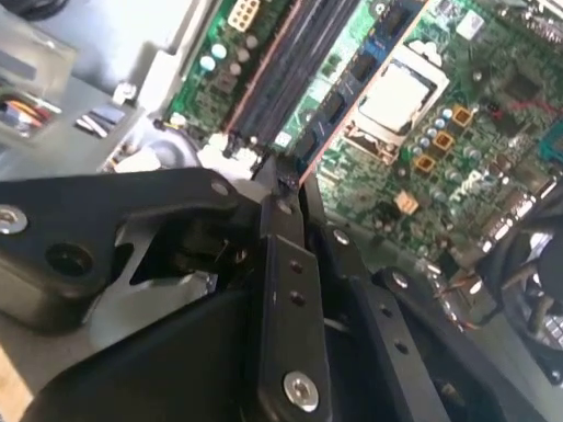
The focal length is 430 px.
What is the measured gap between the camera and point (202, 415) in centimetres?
6.0

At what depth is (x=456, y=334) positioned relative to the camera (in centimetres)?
10.4

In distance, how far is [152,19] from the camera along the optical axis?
26.2 cm

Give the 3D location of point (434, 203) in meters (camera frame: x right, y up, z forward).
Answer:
(0.109, 0.006, 0.313)

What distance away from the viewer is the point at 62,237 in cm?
7.1

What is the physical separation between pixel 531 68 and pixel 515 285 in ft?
0.438

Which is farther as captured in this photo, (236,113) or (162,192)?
(236,113)

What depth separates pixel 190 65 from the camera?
26.7cm

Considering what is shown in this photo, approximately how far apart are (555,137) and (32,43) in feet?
1.034

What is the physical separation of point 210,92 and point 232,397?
231 millimetres

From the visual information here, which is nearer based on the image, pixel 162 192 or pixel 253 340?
pixel 253 340

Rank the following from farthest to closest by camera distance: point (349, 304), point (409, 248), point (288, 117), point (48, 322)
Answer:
1. point (409, 248)
2. point (288, 117)
3. point (349, 304)
4. point (48, 322)

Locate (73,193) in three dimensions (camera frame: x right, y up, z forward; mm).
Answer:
(-40, 3, 82)

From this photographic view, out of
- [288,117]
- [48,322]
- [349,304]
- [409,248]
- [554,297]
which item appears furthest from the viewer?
[409,248]

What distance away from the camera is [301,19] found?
241mm

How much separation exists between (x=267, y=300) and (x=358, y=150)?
22.6cm

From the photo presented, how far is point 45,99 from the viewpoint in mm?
226

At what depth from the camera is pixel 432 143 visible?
0.288 metres

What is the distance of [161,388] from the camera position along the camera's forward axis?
6.1cm

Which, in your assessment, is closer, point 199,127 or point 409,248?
point 199,127

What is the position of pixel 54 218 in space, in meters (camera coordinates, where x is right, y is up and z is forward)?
(-0.039, -0.001, 0.074)

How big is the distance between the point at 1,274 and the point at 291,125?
234 mm

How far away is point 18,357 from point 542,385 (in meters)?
0.257
